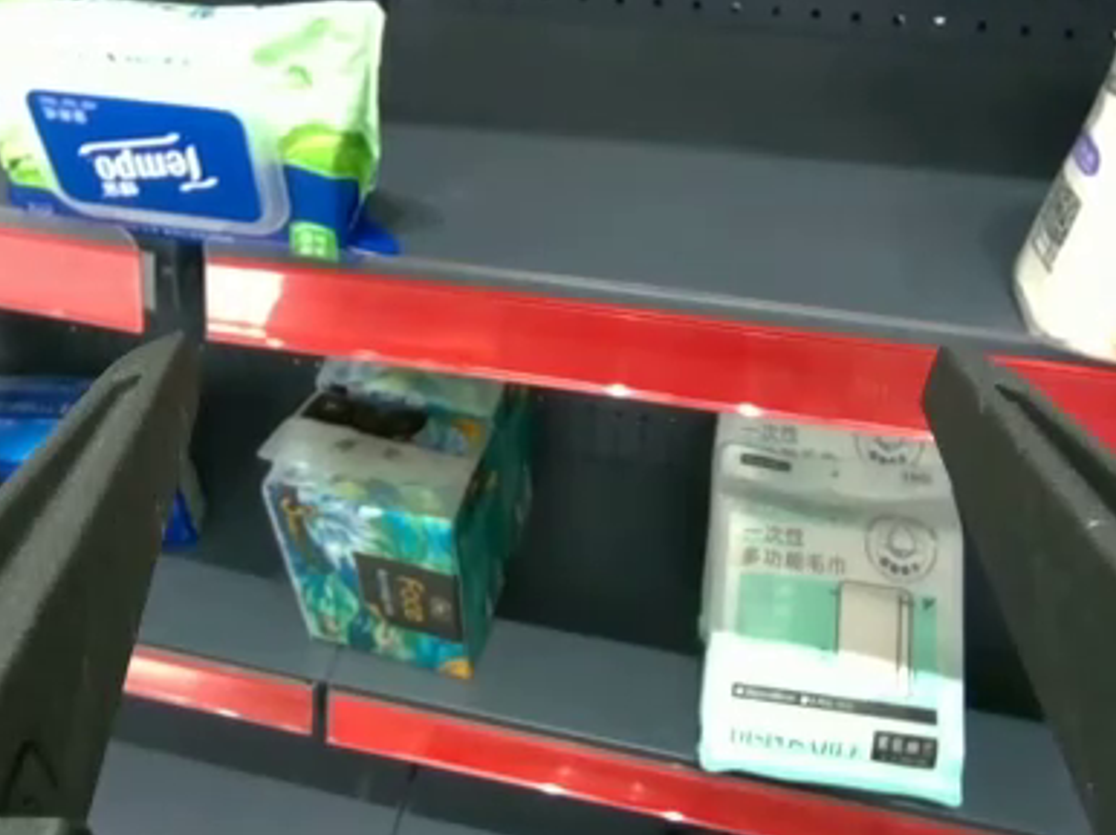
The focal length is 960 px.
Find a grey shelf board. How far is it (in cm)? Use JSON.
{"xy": [238, 807], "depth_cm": 92.6}
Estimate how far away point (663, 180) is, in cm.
45.5
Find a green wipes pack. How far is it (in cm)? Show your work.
Pixel: (180, 114)
Edges: (134, 228), (153, 4)
Size in pixels = √((153 − 134)² + (228 − 4)²) = 225 px
Physical size ≈ 9.1 cm
Distance from the camera = focal length × physical size / size in pixels = 960 × 9.1 / 225 = 38.8 cm
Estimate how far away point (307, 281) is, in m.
0.404
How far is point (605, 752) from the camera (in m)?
0.637
